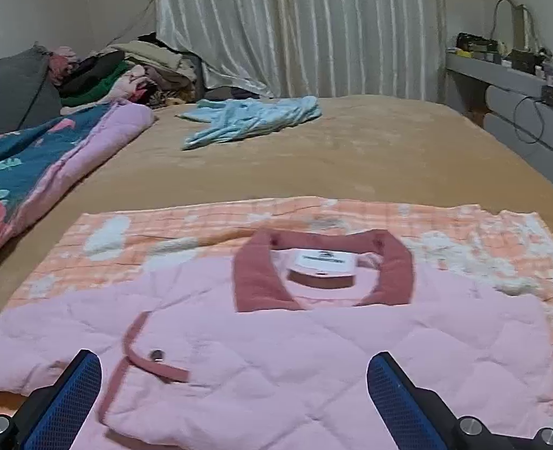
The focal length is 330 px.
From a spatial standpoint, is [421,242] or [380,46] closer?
[421,242]

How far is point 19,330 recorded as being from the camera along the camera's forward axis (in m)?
0.34

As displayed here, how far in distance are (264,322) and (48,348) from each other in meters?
0.26

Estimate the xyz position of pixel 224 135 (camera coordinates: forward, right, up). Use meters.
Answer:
(0.983, -0.154, 0.275)

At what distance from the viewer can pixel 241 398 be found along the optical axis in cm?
24.4

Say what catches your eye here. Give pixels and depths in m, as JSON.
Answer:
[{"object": "tan bed", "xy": [372, 152], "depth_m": 0.832}, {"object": "quilted pink jacket", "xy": [291, 368], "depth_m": 0.265}]

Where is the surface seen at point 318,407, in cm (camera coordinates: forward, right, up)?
(22.7, 3.6, -13.8)

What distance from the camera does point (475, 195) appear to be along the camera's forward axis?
24.34 inches

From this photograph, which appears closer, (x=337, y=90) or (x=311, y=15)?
(x=311, y=15)

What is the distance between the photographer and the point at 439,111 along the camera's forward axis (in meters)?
1.28

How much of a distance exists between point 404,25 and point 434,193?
221.7 cm

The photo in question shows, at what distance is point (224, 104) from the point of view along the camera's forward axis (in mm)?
1362

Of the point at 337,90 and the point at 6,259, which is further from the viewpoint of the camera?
the point at 337,90

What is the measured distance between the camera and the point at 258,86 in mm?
2330

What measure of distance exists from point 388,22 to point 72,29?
244.7cm

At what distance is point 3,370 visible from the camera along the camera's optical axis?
26.2 cm

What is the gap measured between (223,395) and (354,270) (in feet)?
0.76

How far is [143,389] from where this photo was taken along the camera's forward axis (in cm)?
25.2
